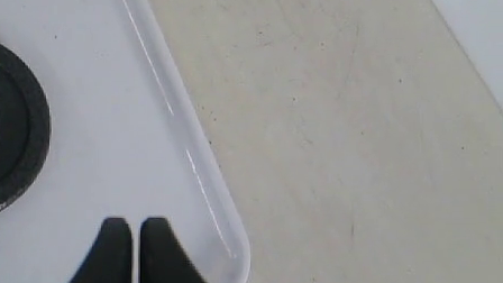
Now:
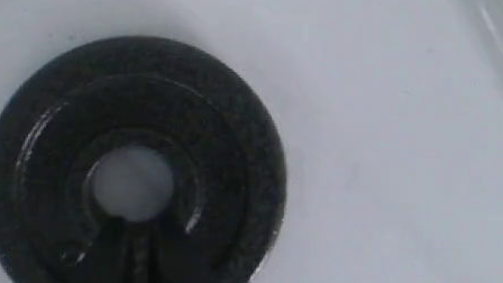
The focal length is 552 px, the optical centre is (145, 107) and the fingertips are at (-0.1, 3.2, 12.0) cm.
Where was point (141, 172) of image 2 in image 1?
out of view
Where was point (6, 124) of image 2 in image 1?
out of view
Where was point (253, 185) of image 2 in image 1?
[32, 129]
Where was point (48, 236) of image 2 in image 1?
out of view
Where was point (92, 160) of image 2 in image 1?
out of view
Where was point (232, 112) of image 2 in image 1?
[26, 83]
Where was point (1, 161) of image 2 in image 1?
out of view
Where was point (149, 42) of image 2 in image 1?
out of view
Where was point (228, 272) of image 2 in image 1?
[10, 181]
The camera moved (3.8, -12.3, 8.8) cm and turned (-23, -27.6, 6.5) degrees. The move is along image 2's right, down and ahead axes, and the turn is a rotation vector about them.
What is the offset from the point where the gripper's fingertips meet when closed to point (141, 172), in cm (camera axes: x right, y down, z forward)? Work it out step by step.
Same point in image 1: out of view, so can't triangulate
Depth ≈ 17.7 cm
Right of the camera = (x − centre x) × depth ÷ focal length = (141 − 145) × 17.7 ÷ 552 = -0.1 cm
Down from the camera = (y − centre y) × depth ÷ focal length = (172 − 107) × 17.7 ÷ 552 = 2.1 cm
Offset = (right, down, depth) − fingertips = (-0.1, 2.1, 17.7) − (-0.1, 3.2, 12.0) = (0.0, -1.1, 5.7) cm
Is that point where the fingertips would close? no
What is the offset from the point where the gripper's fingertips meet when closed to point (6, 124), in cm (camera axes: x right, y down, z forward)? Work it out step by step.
Same point in image 1: out of view, so can't triangulate
Depth ≈ 16.4 cm
Right of the camera = (x − centre x) × depth ÷ focal length = (6 − 145) × 16.4 ÷ 552 = -4.1 cm
Down from the camera = (y − centre y) × depth ÷ focal length = (124 − 107) × 16.4 ÷ 552 = 0.5 cm
Offset = (right, down, depth) − fingertips = (-4.1, 0.5, 16.4) − (-0.1, 3.2, 12.0) = (-4.0, -2.7, 4.4) cm
Is that point where the fingertips would close? no
